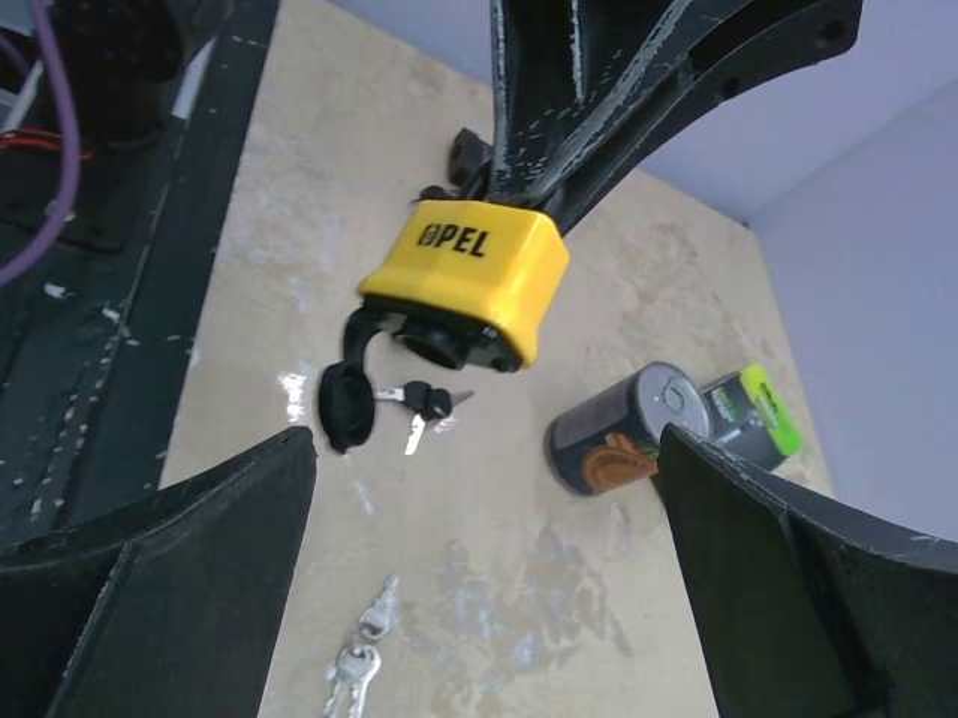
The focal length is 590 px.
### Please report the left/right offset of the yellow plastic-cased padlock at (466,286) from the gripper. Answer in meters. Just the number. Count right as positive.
-0.004

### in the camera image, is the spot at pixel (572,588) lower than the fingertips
yes

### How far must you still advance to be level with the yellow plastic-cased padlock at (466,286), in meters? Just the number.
0.022

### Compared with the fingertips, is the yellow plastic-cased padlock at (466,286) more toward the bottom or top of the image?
top

